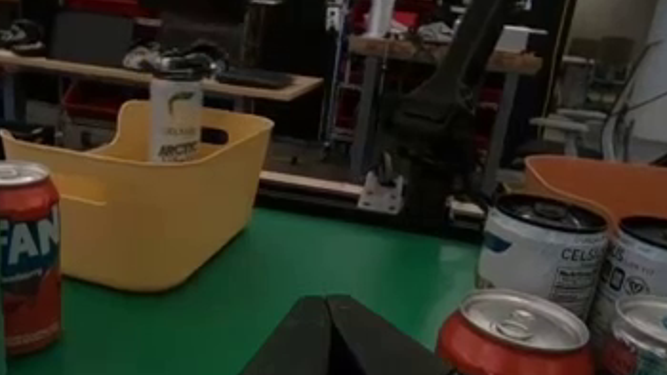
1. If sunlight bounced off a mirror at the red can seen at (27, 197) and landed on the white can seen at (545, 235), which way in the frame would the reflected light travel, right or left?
right
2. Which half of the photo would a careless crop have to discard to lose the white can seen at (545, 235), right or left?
right
